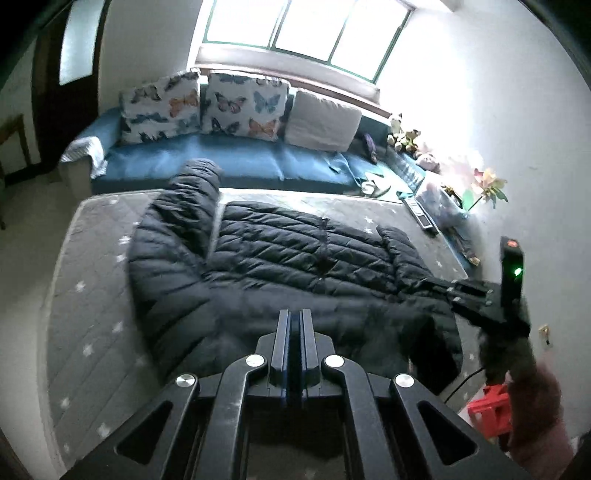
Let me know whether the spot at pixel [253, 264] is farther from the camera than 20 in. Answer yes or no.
no
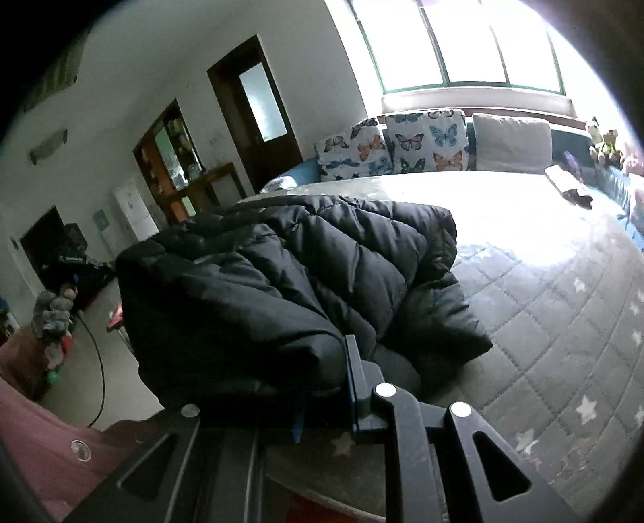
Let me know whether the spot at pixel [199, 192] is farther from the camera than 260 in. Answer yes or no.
no
